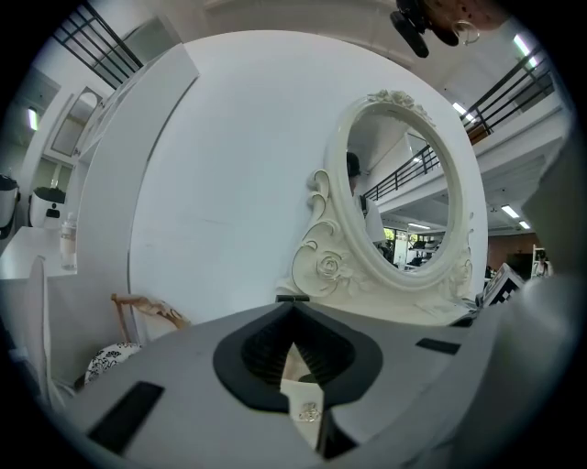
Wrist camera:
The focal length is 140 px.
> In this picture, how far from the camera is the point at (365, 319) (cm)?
7.1
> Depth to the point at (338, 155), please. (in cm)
31.3
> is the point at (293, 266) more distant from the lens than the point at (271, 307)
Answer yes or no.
yes
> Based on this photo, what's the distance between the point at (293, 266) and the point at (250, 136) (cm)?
42.1
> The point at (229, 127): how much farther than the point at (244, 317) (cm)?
31.8
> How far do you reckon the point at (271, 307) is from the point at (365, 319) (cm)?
6.6
